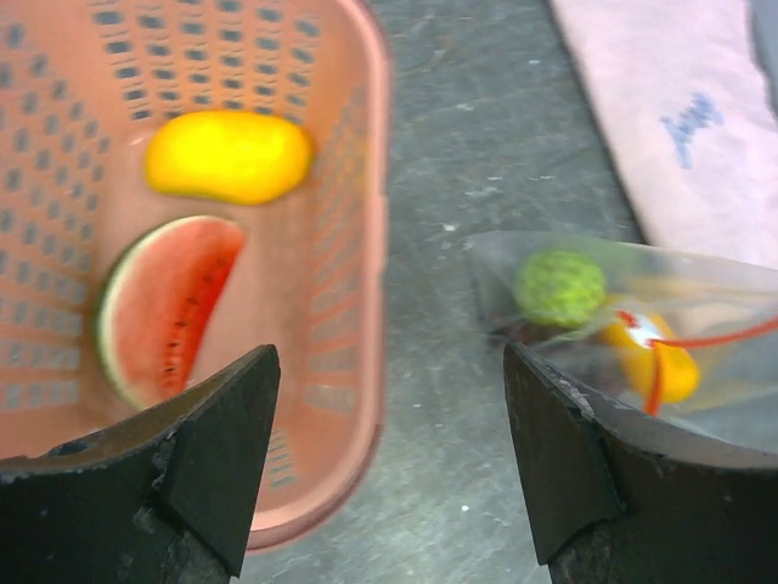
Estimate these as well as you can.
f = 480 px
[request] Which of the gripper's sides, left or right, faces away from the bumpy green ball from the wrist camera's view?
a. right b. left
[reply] b
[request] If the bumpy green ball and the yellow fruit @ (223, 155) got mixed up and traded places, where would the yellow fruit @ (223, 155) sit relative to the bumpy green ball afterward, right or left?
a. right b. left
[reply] a
